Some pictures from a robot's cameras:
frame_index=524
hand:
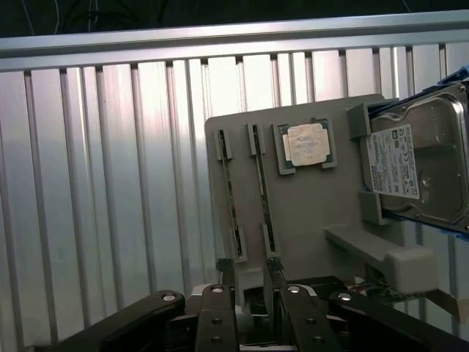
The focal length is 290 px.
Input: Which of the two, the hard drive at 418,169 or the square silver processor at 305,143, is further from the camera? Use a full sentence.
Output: Of the hard drive at 418,169 and the square silver processor at 305,143, the more remote from the camera is the square silver processor.
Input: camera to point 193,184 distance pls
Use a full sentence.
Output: The distance between the lens and point 193,184 is 0.331 m.
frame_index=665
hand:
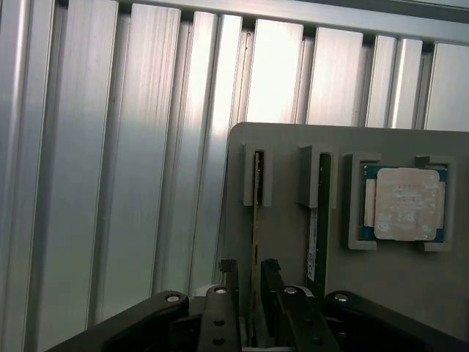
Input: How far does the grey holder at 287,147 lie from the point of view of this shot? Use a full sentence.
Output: The grey holder at 287,147 appears at a camera distance of 0.180 m.
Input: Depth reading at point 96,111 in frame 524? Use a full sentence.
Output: The camera's distance to point 96,111 in frame 524 comes out to 0.327 m.
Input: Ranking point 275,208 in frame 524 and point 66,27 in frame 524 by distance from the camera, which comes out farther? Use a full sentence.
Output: As for point 275,208 in frame 524 and point 66,27 in frame 524, the farther away is point 66,27 in frame 524.
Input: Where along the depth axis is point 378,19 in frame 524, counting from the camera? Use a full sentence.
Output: The distance from the camera to point 378,19 in frame 524 is 0.332 m.
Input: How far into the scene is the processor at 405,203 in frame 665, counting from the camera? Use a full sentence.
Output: Along the camera's viewing axis, the processor at 405,203 in frame 665 is 0.170 m out.
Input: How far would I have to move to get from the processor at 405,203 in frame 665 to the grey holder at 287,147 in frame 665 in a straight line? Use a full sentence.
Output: The distance separating the processor at 405,203 in frame 665 and the grey holder at 287,147 in frame 665 is roughly 0.077 m.
